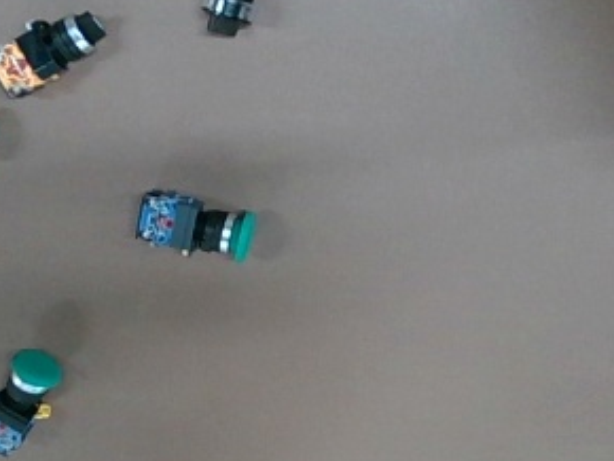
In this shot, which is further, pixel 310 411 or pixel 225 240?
pixel 310 411

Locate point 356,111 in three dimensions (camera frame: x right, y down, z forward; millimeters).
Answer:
(35, -84, 574)

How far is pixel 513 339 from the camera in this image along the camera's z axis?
612mm

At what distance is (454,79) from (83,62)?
10.20 inches

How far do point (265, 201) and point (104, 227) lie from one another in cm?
12.0

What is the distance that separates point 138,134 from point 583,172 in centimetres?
31.6

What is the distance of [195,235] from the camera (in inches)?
22.58

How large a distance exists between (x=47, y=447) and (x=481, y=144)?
0.407 m

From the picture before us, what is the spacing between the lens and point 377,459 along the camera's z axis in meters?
0.640

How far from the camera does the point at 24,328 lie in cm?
62.1

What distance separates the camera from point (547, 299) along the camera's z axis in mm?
604

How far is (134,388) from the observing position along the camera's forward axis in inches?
24.82

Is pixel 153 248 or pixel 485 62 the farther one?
pixel 153 248

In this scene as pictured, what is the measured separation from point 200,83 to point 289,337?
198 millimetres

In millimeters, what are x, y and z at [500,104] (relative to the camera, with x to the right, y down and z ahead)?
(135, -88, 571)

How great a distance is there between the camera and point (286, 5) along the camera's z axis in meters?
0.558

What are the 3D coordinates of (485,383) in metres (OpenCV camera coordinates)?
(0.135, 0.116, 0.622)

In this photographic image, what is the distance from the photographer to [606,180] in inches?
22.87

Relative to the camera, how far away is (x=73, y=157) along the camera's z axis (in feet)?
1.929

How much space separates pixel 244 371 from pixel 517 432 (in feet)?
0.702
